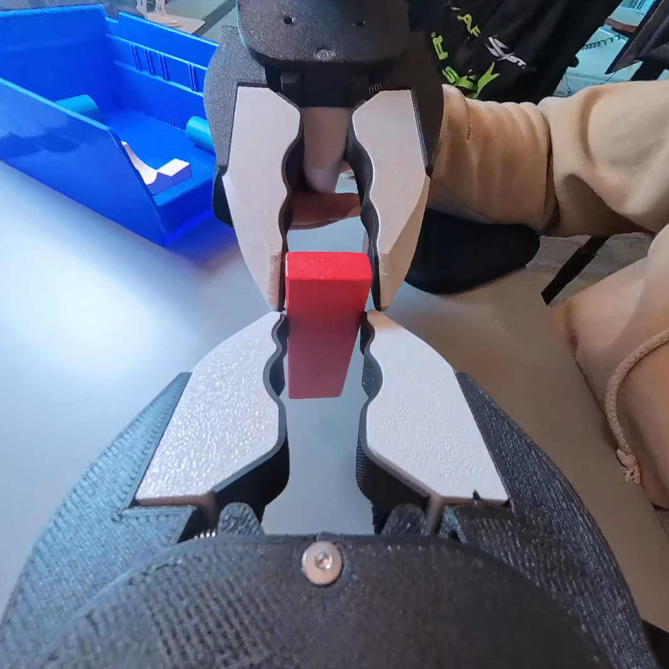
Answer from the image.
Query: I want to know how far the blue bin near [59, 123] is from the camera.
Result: Its depth is about 23.0 cm.
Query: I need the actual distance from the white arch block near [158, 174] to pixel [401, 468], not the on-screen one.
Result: Somewhere around 35.9 cm.
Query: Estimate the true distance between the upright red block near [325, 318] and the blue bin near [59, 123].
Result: I get 26.2 cm.
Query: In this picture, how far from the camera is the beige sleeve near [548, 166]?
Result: The camera is 32.1 cm from the beige sleeve near [548, 166].
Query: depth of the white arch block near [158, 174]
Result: Roughly 31.6 cm from the viewpoint.
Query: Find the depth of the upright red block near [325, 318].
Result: Close to 12.5 cm.
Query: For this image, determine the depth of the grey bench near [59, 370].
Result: Approximately 21.0 cm.
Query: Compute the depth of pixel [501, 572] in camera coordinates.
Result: Depth: 4.9 cm.
